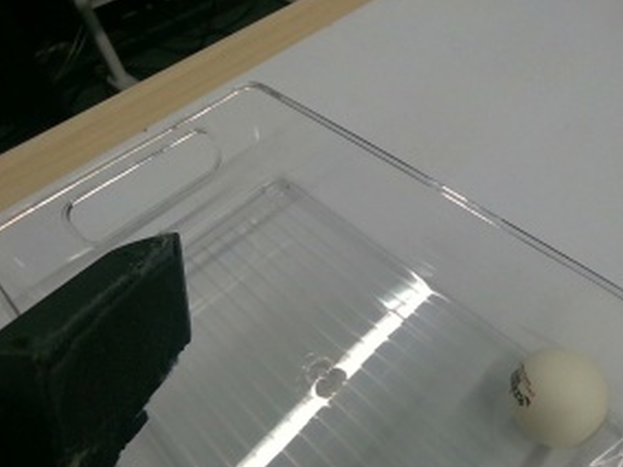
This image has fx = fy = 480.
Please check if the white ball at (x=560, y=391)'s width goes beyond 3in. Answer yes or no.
no
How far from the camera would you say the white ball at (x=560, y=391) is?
The white ball at (x=560, y=391) sits about 18.9cm away.
